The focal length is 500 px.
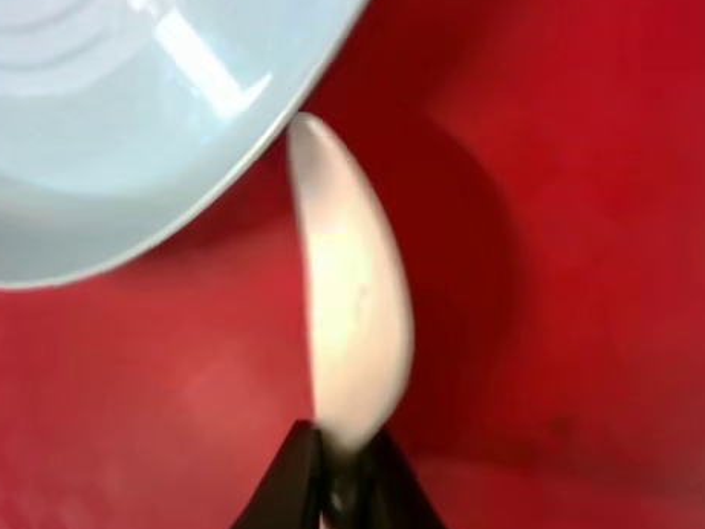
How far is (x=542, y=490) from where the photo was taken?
0.10 m

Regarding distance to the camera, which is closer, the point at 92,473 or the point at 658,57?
the point at 658,57

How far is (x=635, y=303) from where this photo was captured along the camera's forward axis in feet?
0.27

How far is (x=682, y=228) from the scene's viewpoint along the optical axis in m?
0.08

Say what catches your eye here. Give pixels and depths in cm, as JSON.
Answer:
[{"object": "pale-blue plate", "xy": [57, 97], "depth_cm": 10.4}, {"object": "white plastic spoon", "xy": [357, 312], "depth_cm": 9.2}]

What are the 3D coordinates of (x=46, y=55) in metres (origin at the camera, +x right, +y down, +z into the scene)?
(-0.064, -0.044, 0.102)

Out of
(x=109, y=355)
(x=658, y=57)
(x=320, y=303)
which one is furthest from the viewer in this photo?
(x=109, y=355)

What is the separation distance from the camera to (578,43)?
7.5 centimetres

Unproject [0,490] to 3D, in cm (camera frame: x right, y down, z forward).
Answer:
(-10.9, 7.0, 15.0)

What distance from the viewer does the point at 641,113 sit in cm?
7.5

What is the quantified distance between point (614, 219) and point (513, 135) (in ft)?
0.07

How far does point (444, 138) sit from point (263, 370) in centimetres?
6.2

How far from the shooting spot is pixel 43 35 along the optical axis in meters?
0.10

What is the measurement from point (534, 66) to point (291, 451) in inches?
2.81

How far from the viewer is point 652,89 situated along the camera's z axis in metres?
0.07

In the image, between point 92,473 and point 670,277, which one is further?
point 92,473

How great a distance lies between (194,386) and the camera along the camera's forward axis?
0.379 feet
